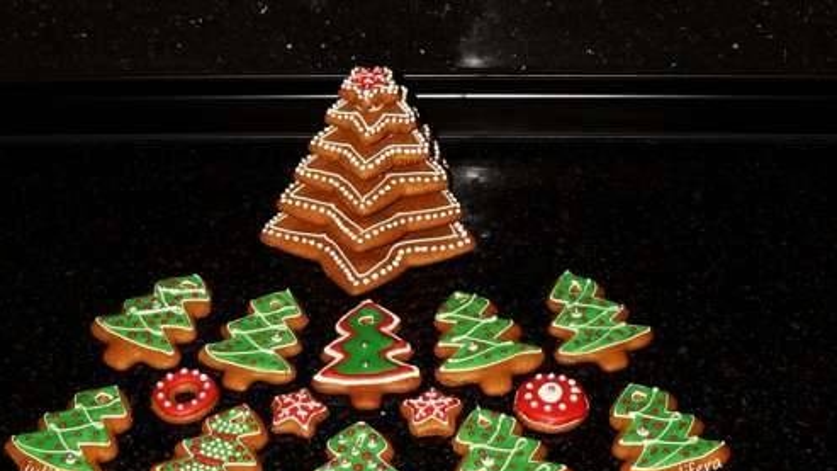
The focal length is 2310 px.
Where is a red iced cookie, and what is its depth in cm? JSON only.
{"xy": [550, 403], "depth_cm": 148.0}
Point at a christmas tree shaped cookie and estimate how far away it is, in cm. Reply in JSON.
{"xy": [369, 191], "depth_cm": 155.7}
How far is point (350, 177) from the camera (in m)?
1.566
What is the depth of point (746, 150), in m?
1.681
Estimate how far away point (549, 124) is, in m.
1.684
